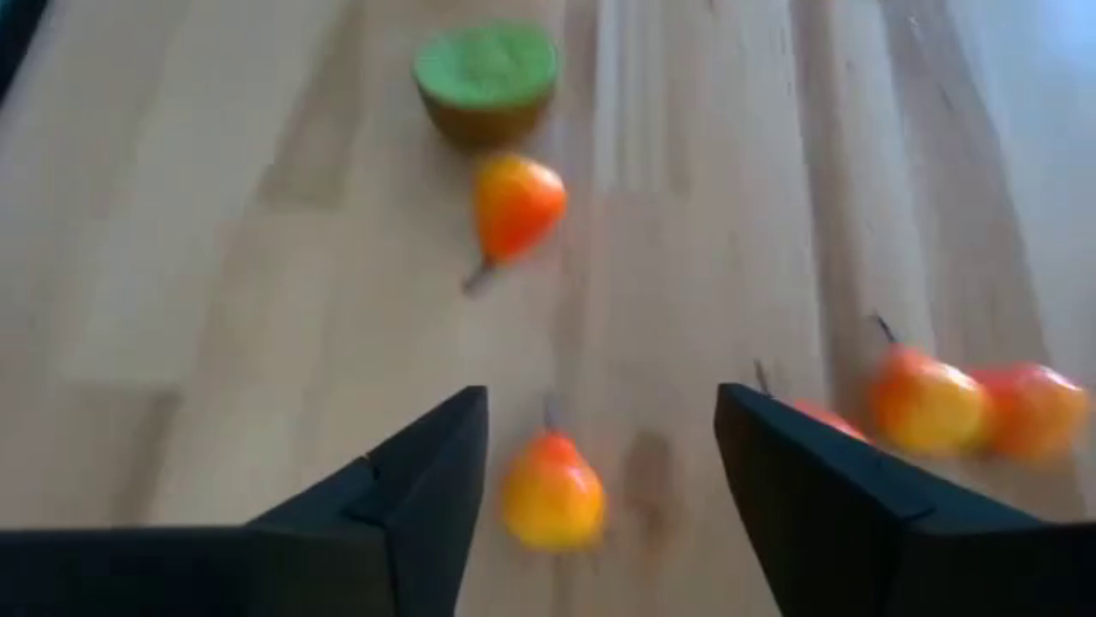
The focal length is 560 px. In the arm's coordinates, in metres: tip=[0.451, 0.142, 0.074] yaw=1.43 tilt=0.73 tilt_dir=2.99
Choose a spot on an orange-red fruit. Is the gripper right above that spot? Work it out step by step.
Orange-red fruit: at (1036, 401)
Spot straight below the gripper: (590, 451)
Error right in the picture ≈ 0.137 m
Error up in the picture ≈ 0.013 m
Picture right, in the arm's axes = (cos(yaw), sin(yaw)) = (cos(1.43), sin(1.43)) = (0.140, 0.990)
Picture up, in the arm's axes = (-sin(yaw), cos(yaw)) = (-0.990, 0.140)
Move = error right · picture right + error up · picture up = 0.137 · (0.140, 0.990) + 0.013 · (-0.990, 0.140) = (0.006, 0.137) m
Target = tip + move = (0.451, 0.142) + (0.006, 0.137) = (0.457, 0.279) m
Distance to move = √(0.006² + 0.137²) = 0.137 m
Lined up (within 0.02 m)? 0.137 ≥ 0.02, so no
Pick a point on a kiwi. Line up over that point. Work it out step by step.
Kiwi: at (488, 65)
Spot straight below the gripper: (590, 451)
Error right in the picture ≈ -0.036 m
Error up in the picture ≈ 0.127 m
Picture right, in the arm's axes = (cos(yaw), sin(yaw)) = (cos(1.43), sin(1.43)) = (0.140, 0.990)
Picture up, in the arm's axes = (-sin(yaw), cos(yaw)) = (-0.990, 0.140)
Move = error right · picture right + error up · picture up = -0.036 · (0.140, 0.990) + 0.127 · (-0.990, 0.140) = (-0.131, -0.018) m
Target = tip + move = (0.451, 0.142) + (-0.131, -0.018) = (0.320, 0.124) m
Distance to move = √((-0.131)² + (-0.018)²) = 0.132 m
Lined up already (within 0.02 m)? 0.132 ≥ 0.02, so no
